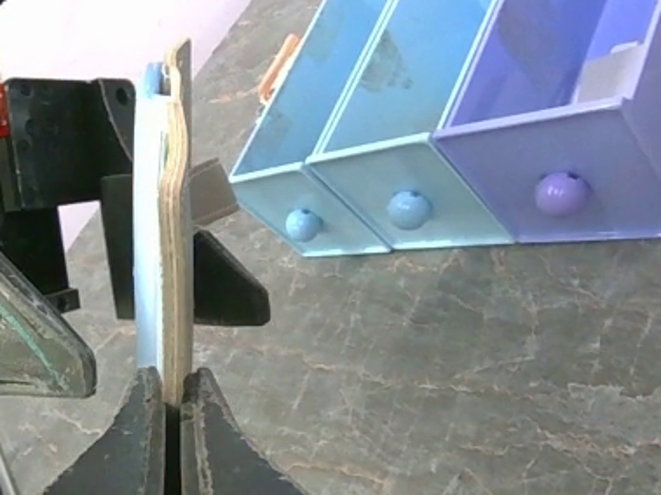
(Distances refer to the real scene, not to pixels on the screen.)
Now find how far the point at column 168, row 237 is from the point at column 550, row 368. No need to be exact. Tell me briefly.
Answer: 23 cm
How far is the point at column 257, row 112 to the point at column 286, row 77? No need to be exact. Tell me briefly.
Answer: I'd say 18 cm.
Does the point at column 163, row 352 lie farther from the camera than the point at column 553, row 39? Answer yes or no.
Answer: No
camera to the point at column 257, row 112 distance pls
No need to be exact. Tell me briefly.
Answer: 64 cm from the camera.
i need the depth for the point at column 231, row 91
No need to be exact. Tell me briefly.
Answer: The point at column 231, row 91 sits about 71 cm away.
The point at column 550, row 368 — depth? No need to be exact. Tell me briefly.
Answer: Somewhere near 32 cm.
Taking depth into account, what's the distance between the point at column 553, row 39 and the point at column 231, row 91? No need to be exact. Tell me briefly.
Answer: I'd say 38 cm.
